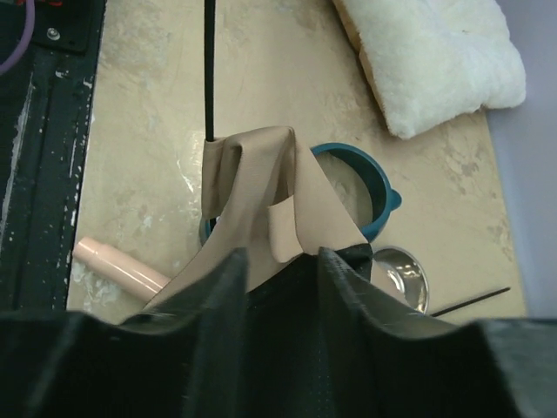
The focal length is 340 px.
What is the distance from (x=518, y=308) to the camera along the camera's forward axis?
0.591 metres

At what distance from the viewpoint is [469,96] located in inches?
21.75

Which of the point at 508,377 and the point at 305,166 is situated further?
the point at 305,166

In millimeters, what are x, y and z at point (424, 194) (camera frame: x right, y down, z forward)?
(234, -33, 576)

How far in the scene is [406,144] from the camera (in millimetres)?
590

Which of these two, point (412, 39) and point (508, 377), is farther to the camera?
point (412, 39)

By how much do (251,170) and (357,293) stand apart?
15.0 centimetres

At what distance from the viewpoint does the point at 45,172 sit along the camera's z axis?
1.222 feet

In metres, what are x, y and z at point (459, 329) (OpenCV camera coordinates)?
(0.018, 0.012, 0.035)

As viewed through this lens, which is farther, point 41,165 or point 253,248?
point 41,165

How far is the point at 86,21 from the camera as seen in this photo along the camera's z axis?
42.7 cm

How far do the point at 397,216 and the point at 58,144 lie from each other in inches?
18.47

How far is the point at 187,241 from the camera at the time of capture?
1.355 feet

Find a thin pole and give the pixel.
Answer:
(209, 61)

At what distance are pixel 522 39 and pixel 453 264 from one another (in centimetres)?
48.2

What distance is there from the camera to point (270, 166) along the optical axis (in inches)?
9.05

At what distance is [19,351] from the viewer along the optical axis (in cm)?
3.2

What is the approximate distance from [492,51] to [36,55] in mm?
682
